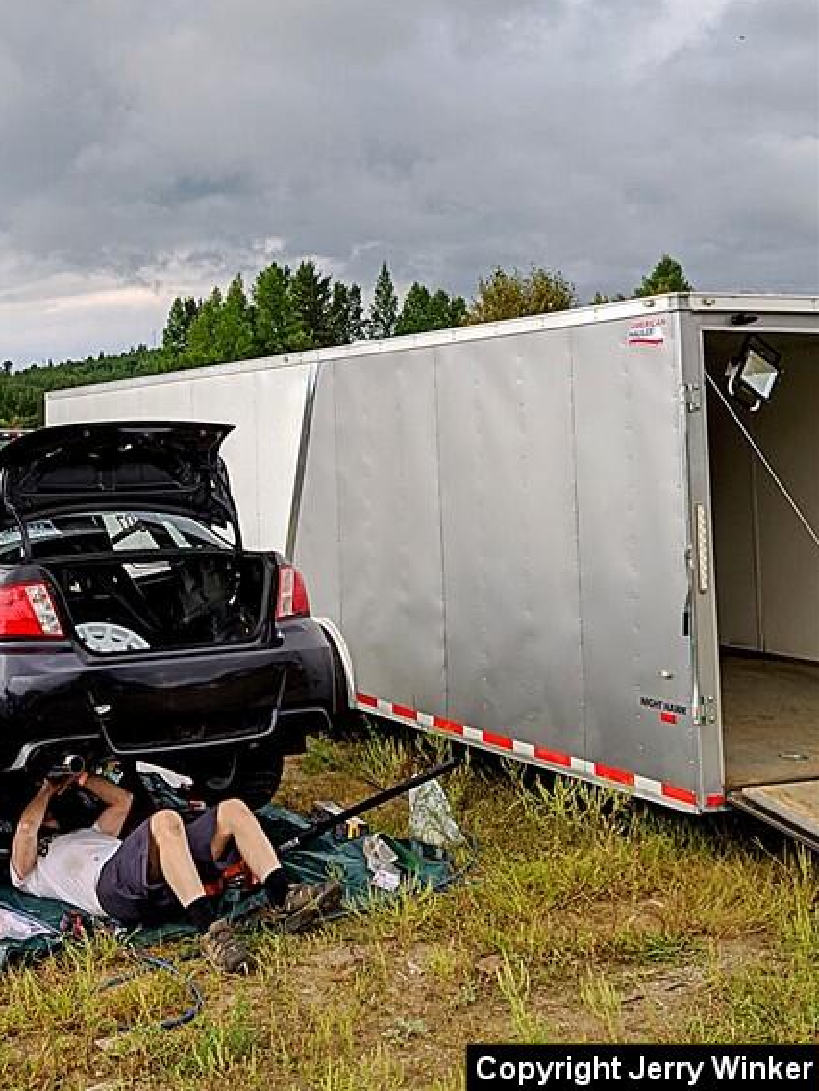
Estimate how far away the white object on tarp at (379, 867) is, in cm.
662.1
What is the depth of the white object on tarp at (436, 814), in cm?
698.0
